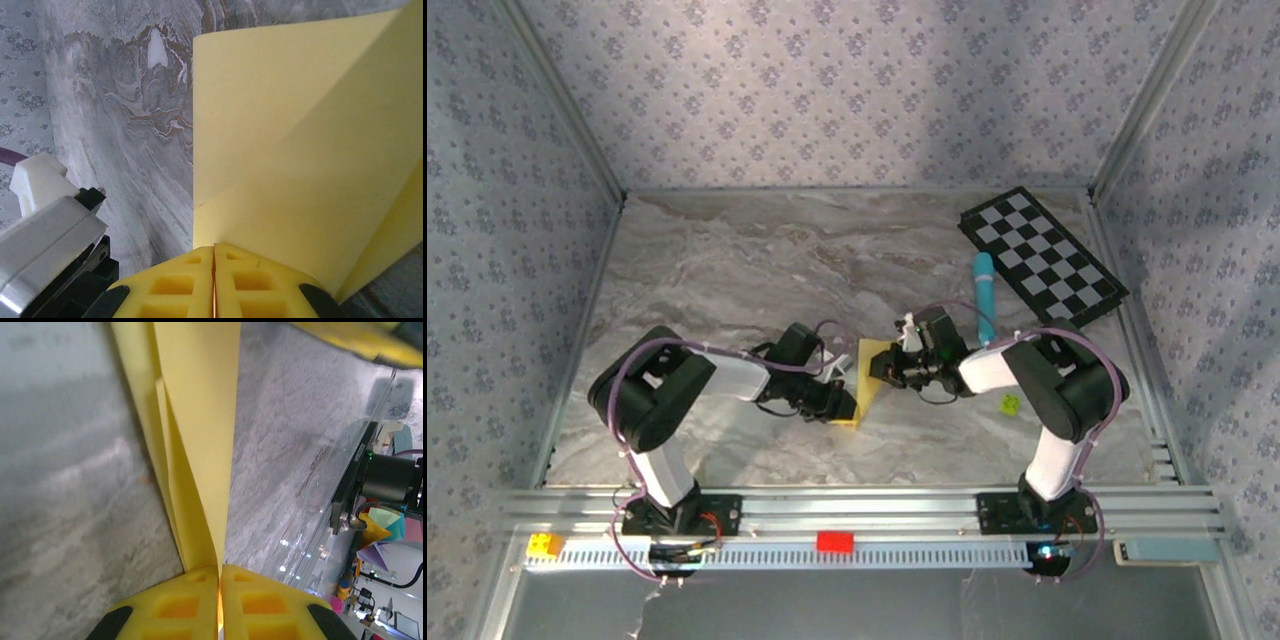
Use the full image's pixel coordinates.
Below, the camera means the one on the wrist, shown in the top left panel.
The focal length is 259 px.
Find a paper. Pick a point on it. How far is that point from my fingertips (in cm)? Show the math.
Where the fingertips would meet: pixel (215, 257), depth ≈ 9.3 cm
Paper: pixel (297, 151), depth ≈ 6.5 cm
Ahead = object depth - fingertip depth = 6.5 - 9.3 = -2.8 cm
Right of the fingertips ≈ 2.0 cm
Down from the fingertips ≈ -3.7 cm
Total distance = √(ahead² + right² + down²) = √((-2.8)² + 2.0² + (-3.7)²) = 5.1 cm
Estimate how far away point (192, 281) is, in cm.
7.0
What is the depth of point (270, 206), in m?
0.074
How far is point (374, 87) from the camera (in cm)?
4.9
